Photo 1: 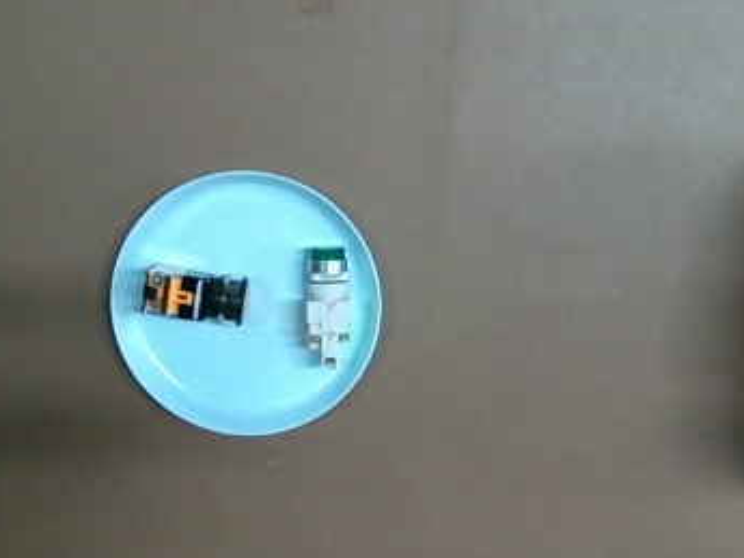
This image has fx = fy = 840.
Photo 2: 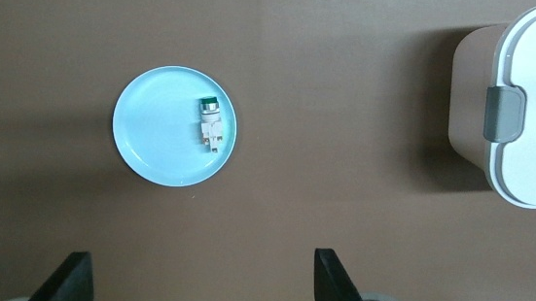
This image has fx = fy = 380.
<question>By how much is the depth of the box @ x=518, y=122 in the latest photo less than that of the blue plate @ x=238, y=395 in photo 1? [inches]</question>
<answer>7.1 in</answer>
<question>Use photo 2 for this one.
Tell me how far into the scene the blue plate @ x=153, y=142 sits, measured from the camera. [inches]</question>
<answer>23.0 in</answer>
